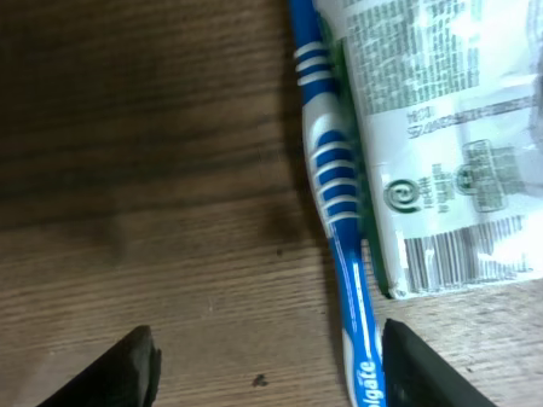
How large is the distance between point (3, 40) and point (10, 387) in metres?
0.12

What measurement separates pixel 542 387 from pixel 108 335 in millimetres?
149

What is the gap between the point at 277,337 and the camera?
0.13 metres

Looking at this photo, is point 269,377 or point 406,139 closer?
point 406,139

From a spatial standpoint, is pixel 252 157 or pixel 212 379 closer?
pixel 252 157

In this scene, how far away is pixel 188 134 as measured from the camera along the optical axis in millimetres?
110

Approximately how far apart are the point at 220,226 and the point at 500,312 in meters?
0.09

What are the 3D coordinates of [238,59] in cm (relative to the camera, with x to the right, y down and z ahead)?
(-0.9, -3.9, 10.5)

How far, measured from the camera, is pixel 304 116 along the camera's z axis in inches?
3.94

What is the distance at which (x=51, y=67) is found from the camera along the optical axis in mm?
104

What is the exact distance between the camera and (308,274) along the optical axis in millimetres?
123

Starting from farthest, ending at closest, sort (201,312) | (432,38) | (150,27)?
1. (201,312)
2. (150,27)
3. (432,38)

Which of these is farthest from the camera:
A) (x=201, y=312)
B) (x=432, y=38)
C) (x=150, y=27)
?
(x=201, y=312)

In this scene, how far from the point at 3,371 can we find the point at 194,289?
76 millimetres

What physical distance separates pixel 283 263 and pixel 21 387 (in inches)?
4.10

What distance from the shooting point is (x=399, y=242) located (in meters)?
0.09

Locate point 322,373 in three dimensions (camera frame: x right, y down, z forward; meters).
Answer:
(0.017, 0.058, 0.134)

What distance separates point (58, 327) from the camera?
0.418 ft

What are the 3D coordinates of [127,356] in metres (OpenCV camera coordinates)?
(-0.028, 0.030, 0.076)

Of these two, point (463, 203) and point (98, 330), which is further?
point (98, 330)

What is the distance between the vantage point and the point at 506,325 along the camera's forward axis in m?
0.13

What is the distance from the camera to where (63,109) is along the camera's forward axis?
107 mm
